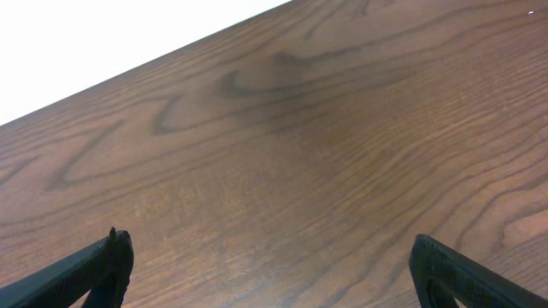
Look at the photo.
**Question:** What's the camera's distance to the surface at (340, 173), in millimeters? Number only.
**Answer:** 294

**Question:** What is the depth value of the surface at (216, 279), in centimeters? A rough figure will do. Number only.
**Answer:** 28

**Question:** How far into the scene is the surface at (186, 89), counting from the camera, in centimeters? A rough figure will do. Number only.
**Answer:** 34

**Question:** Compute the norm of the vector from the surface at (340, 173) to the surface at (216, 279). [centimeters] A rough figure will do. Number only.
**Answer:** 16

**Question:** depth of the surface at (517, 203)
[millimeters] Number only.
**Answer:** 268

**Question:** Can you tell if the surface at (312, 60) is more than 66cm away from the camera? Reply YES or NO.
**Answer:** NO.

